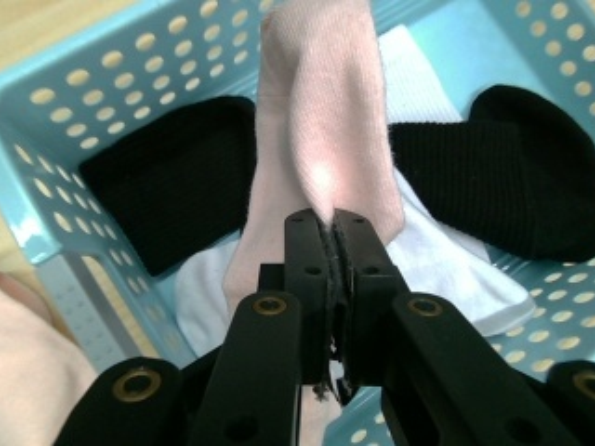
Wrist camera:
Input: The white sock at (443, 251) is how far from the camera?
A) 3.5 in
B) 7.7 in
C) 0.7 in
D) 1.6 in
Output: B
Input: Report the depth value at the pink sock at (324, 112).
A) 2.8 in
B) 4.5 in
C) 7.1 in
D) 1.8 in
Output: B
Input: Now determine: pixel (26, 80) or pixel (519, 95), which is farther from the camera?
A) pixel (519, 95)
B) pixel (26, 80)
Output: A
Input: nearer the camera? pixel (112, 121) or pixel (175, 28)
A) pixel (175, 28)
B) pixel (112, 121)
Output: A
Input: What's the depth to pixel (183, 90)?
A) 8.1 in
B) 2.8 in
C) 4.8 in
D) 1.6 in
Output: A
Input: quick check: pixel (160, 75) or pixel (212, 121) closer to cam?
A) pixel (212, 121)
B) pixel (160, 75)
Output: B
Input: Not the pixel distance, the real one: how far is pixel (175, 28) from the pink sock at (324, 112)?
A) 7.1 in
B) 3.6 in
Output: B
